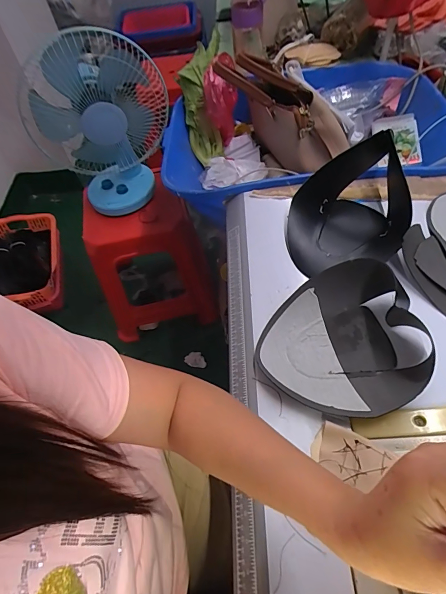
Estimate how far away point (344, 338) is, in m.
0.415
